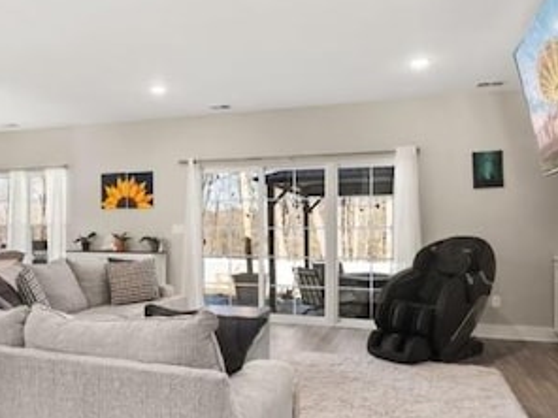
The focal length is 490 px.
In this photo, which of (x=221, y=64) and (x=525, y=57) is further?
(x=221, y=64)

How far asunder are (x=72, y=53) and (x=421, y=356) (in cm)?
378

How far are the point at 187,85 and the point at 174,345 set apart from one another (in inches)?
152

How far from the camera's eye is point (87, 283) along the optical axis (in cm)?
442

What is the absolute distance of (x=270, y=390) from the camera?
6.11ft

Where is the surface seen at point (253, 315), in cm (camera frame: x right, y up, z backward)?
(-22, -85, -381)

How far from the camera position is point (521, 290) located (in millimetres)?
5277

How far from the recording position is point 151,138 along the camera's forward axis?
645cm

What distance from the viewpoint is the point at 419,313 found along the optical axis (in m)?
4.28

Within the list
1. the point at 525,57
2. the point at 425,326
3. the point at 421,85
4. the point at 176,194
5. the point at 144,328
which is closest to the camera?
the point at 144,328

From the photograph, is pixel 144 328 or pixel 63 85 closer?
pixel 144 328

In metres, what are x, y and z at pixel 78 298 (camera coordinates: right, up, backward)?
(-1.81, -0.80, -4.17)

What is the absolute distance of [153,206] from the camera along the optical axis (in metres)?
6.42

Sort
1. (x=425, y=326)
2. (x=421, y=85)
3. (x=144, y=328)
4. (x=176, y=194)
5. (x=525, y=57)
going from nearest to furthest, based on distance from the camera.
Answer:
(x=144, y=328), (x=525, y=57), (x=425, y=326), (x=421, y=85), (x=176, y=194)

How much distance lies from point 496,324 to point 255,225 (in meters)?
2.87

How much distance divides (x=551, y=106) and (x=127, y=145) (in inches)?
197

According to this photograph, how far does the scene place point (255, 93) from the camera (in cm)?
526

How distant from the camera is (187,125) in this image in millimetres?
6333

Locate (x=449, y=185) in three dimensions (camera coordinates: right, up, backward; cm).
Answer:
(180, 23, -552)

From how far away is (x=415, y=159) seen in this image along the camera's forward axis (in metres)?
5.49

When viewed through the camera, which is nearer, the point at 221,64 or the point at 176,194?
the point at 221,64

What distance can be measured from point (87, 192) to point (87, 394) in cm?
566

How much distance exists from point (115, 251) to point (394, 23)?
438 centimetres
